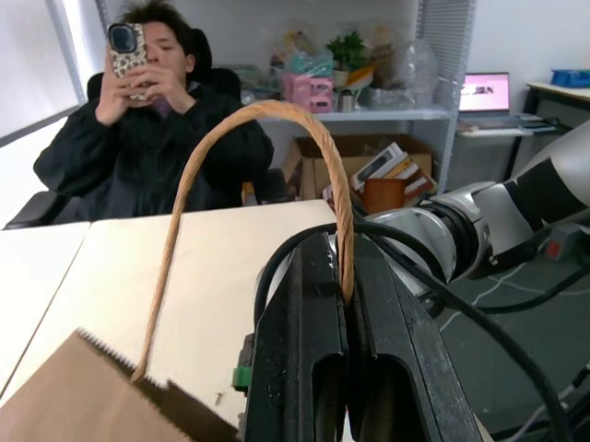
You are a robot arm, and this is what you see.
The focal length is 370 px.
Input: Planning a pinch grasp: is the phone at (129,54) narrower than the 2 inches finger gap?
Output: No.
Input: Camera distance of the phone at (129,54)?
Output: 79.3 centimeters.
